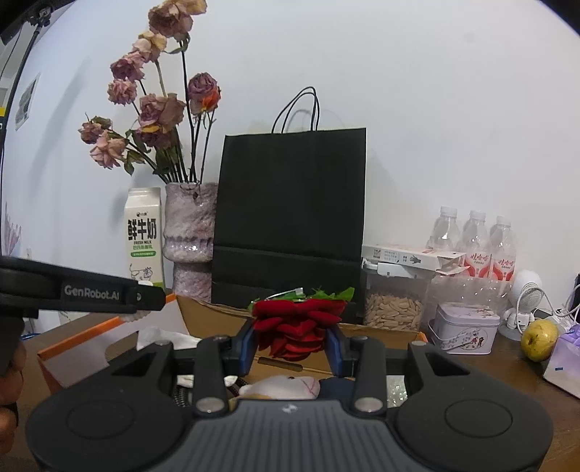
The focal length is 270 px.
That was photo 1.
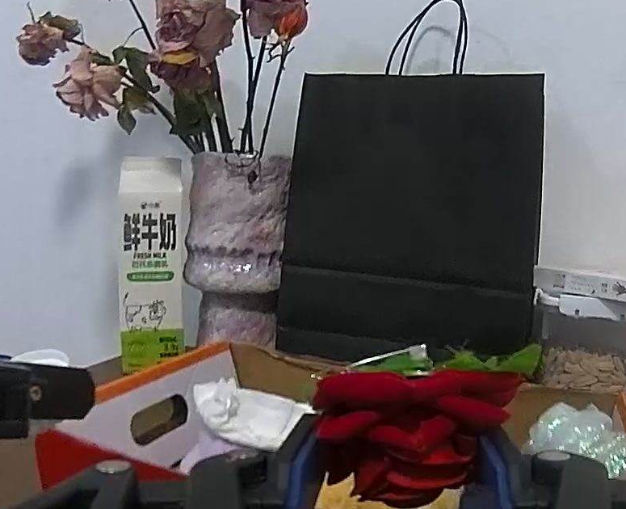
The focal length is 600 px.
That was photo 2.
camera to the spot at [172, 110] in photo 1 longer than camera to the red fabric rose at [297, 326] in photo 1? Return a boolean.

true

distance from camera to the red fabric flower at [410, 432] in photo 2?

~12.3 centimetres

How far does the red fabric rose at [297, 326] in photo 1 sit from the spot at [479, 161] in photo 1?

~50.3 centimetres

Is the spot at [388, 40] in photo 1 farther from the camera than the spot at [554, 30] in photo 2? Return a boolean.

false

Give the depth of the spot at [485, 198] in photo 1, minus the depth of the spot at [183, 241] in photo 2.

-24.6 centimetres

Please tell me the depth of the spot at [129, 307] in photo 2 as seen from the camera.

~62.4 centimetres

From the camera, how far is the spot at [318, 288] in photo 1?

~41.2 centimetres

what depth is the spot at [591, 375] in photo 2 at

~50.0 centimetres

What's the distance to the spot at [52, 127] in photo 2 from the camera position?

~88.4 centimetres

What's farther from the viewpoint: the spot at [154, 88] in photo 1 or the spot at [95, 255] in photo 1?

the spot at [95, 255] in photo 1

